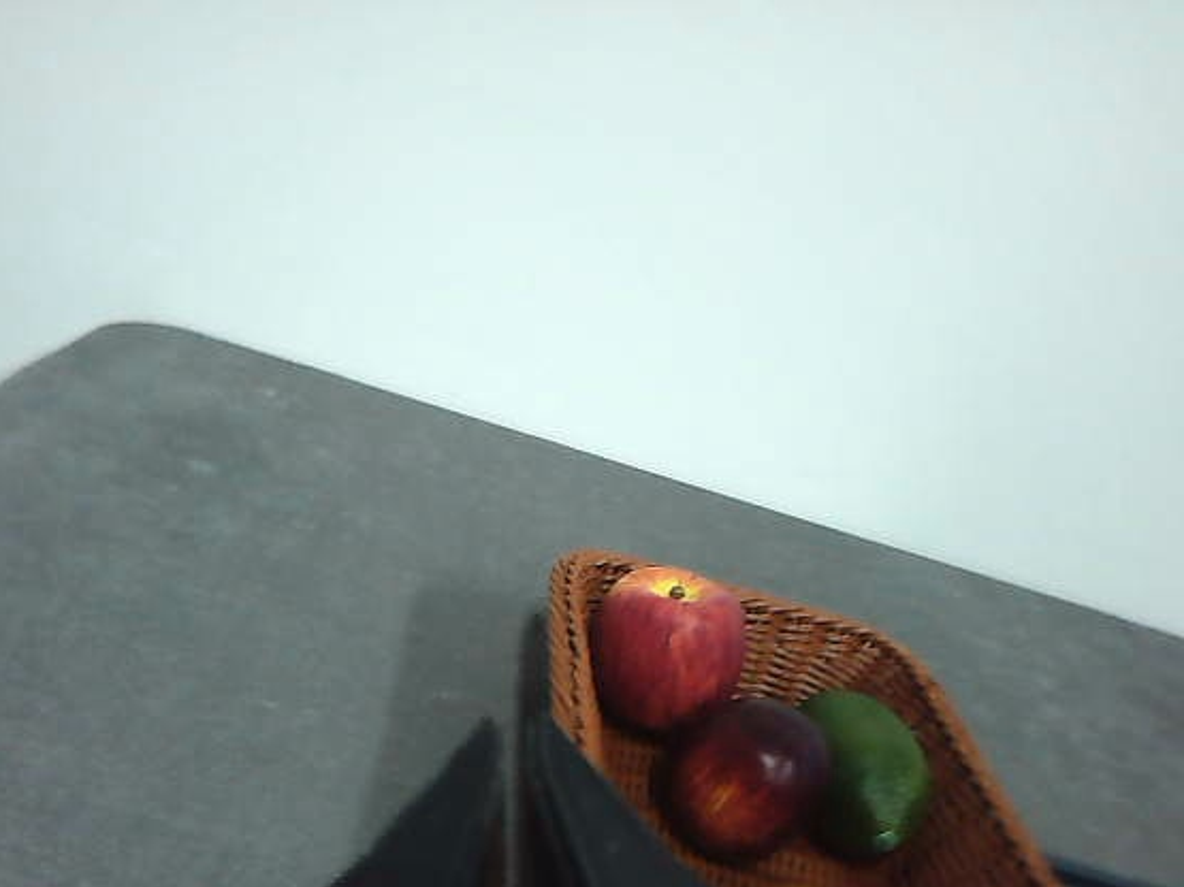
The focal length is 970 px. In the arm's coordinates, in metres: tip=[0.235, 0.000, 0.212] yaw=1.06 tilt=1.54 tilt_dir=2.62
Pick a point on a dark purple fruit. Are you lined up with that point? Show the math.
Dark purple fruit: at (747, 779)
Where the gripper would land if lowered vertically: below the picture
Offset right in the picture: about 0.127 m
Offset up in the picture: about 0.199 m
Picture right, in the arm's axes = (cos(yaw), sin(yaw)) = (cos(1.06), sin(1.06)) = (0.489, 0.872)
Picture up, in the arm's axes = (-sin(yaw), cos(yaw)) = (-0.872, 0.489)
Move = offset right * picture right + offset up * picture up = 0.127 * (0.489, 0.872) + 0.199 * (-0.872, 0.489) = (-0.111, 0.208) m
Target = tip + move = (0.235, 0.000) + (-0.111, 0.208) = (0.124, 0.208) m
Length of the move = sqrt((-0.111)^2 + 0.208^2) = 0.236 m
Lined up (within 0.02 m)? 0.236 >= 0.02, so no
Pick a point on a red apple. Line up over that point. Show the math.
Red apple: at (670, 647)
Where the gripper would land if lowered vertically: below the picture
Offset right in the picture: about 0.100 m
Offset up in the picture: about 0.258 m
Picture right, in the arm's axes = (cos(yaw), sin(yaw)) = (cos(1.06), sin(1.06)) = (0.489, 0.872)
Picture up, in the arm's axes = (-sin(yaw), cos(yaw)) = (-0.872, 0.489)
Move = offset right * picture right + offset up * picture up = 0.100 * (0.489, 0.872) + 0.258 * (-0.872, 0.489) = (-0.176, 0.213) m
Target = tip + move = (0.235, 0.000) + (-0.176, 0.213) = (0.059, 0.213) m
Length of the move = sqrt((-0.176)^2 + 0.213^2) = 0.276 m
Lined up before the move (within 0.02 m)? 0.276 >= 0.02, so no
